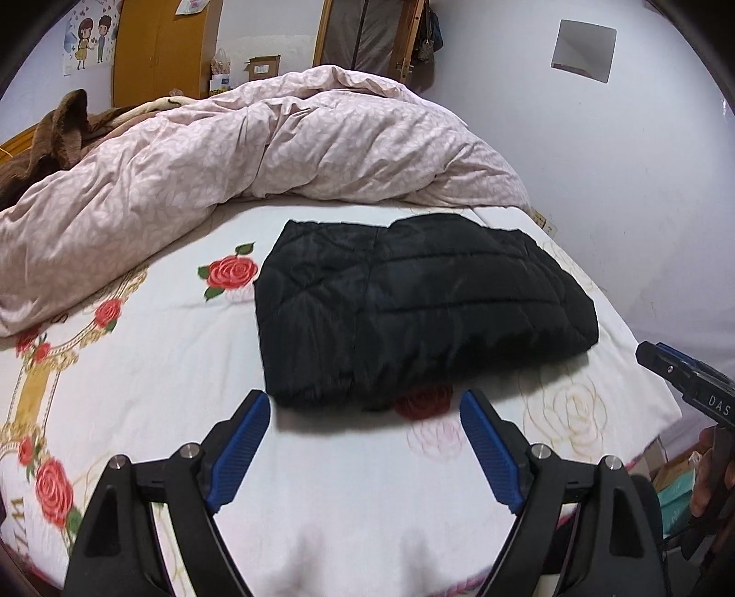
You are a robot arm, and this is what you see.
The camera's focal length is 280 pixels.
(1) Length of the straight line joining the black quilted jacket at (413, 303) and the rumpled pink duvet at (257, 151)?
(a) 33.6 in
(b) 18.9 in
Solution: b
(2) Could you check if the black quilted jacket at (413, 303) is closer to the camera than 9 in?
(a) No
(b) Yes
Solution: a
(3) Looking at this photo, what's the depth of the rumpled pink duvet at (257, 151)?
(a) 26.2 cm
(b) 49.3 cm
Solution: b
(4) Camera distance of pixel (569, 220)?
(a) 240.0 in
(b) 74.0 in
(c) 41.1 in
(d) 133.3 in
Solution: c
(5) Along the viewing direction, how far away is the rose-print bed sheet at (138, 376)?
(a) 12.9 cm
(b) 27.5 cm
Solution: b
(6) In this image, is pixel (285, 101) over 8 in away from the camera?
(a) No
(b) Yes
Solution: b
